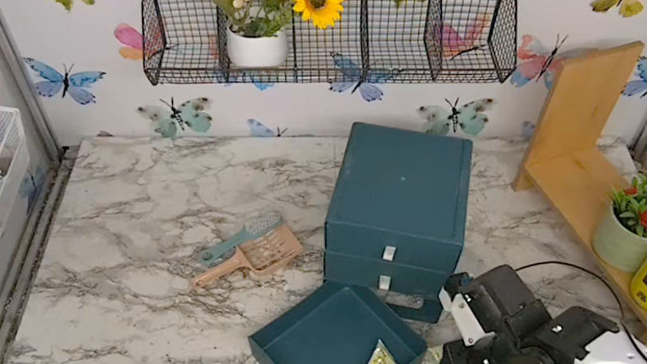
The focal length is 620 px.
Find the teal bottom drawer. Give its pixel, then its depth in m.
(314, 350), 0.950 m
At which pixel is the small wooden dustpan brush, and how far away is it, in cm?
(265, 246), 108.2 cm
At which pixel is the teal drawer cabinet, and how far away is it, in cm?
(395, 215), 83.9 cm
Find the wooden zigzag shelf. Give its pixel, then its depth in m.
(564, 173), 1.104 m
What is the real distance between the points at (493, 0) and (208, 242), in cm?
62.0
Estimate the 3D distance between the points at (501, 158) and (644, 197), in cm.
35.2
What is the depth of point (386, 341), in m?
0.948
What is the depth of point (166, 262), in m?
1.064
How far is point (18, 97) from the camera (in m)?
1.121
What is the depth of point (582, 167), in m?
1.103
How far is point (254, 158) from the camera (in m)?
1.214
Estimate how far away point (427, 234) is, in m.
0.820
